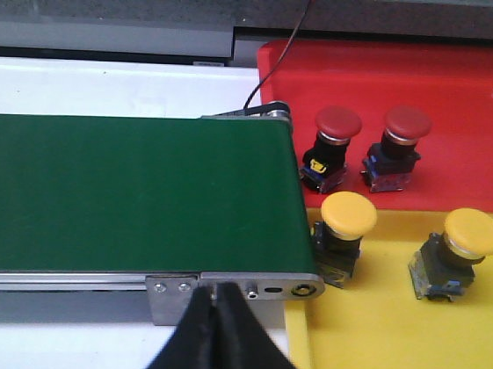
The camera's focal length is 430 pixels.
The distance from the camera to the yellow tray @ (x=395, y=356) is 310 millimeters.
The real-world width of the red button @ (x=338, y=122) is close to 37 millimeters.
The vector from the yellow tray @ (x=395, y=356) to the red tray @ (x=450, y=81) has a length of 370 millimeters.
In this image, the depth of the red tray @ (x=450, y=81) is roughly 528 millimeters.
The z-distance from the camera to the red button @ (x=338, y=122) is 355 millimeters.
